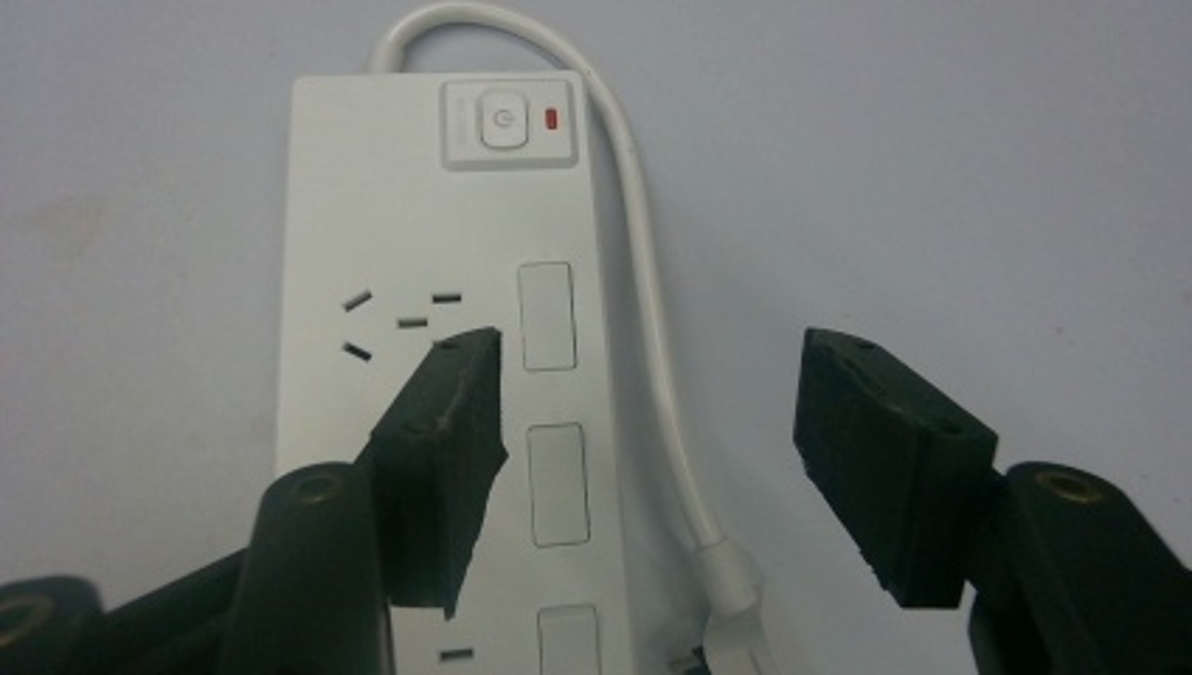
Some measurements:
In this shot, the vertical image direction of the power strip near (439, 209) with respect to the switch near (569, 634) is up.
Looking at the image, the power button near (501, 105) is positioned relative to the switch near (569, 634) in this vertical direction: up.
